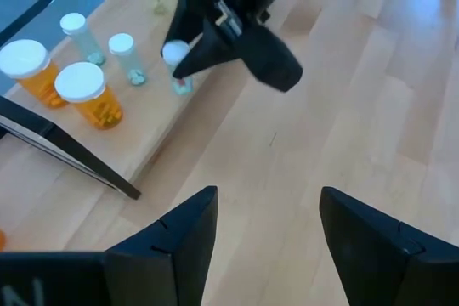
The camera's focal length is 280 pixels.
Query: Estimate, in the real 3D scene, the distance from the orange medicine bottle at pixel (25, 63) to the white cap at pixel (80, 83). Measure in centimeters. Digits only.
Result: 6.4
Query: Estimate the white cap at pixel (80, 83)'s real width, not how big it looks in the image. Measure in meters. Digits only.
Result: 0.044
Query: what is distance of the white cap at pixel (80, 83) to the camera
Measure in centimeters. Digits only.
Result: 26.4
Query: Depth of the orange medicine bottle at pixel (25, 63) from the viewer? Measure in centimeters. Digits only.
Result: 27.1
